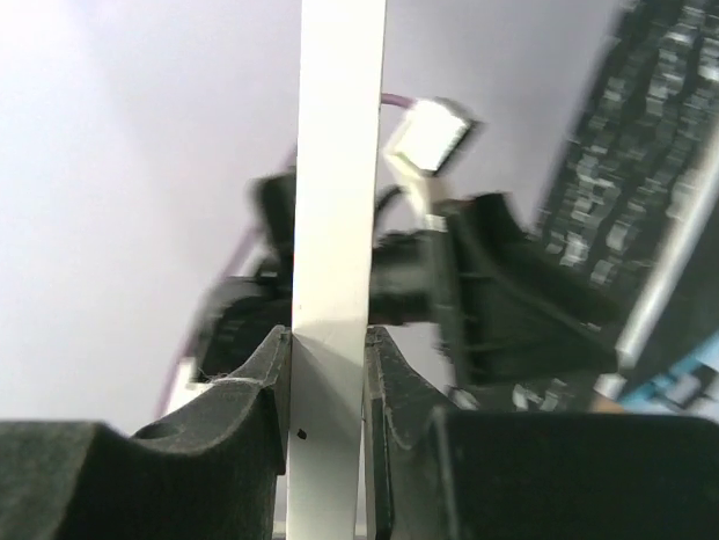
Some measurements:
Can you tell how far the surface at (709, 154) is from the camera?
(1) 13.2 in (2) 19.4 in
(2) 19.4 in
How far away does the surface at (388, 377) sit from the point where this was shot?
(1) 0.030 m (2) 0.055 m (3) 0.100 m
(3) 0.100 m
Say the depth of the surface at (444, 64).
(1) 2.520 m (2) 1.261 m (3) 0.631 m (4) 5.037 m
(3) 0.631 m
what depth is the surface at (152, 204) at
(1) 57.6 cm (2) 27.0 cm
(1) 57.6 cm
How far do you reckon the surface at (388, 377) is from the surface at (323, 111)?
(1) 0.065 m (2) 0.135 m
(1) 0.065 m
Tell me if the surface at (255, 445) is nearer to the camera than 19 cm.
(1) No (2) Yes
(2) Yes
